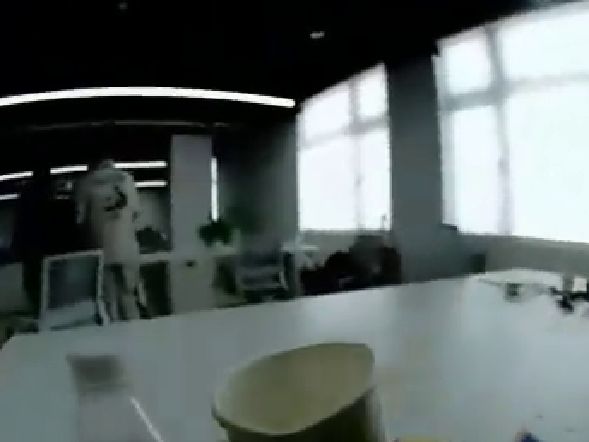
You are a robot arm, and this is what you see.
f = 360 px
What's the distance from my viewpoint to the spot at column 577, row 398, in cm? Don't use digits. Thirty-four centimetres.
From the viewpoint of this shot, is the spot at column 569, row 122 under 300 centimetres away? Yes.
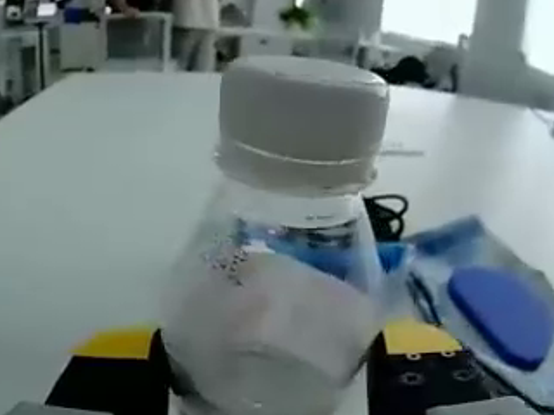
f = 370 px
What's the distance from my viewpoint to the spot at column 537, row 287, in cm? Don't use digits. Twenty-six centimetres.
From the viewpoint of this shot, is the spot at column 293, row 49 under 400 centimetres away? Yes.
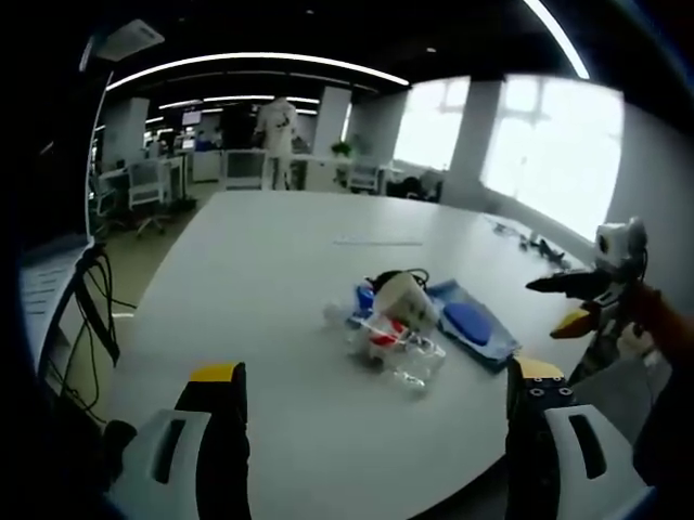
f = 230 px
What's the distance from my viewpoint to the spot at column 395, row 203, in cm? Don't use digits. One hundred eighteen centimetres.
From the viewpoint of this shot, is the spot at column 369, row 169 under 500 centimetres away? Yes.
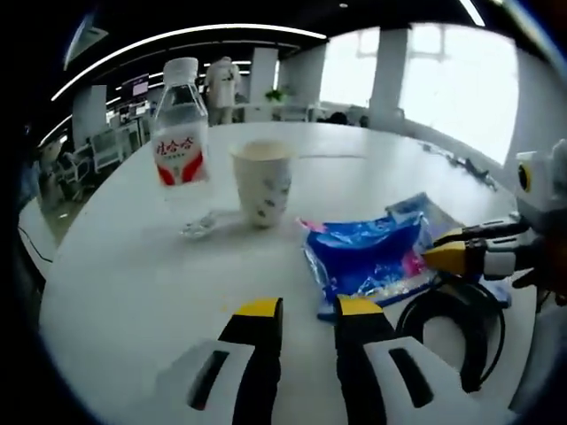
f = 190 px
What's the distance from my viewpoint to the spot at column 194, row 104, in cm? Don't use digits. Twelve centimetres.
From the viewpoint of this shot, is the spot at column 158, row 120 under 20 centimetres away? Yes.
